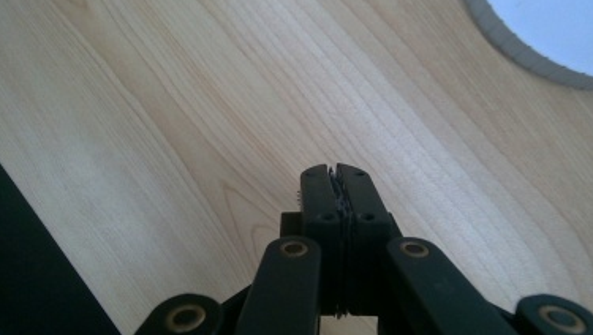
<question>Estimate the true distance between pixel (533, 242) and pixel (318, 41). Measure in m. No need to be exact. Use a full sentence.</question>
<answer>Between pixel (533, 242) and pixel (318, 41), the distance is 0.16 m.</answer>
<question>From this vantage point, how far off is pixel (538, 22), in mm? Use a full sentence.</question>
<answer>The distance from the camera to pixel (538, 22) is 178 mm.</answer>
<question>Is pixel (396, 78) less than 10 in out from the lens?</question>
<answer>Yep.</answer>
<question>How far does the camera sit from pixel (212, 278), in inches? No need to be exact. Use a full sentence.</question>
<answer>From the viewpoint of this photo, pixel (212, 278) is 8 in away.</answer>
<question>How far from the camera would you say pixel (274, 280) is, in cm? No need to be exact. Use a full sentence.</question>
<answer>The camera sees pixel (274, 280) at a depth of 6 cm.</answer>
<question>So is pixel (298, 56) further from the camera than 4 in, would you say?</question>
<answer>Yep.</answer>
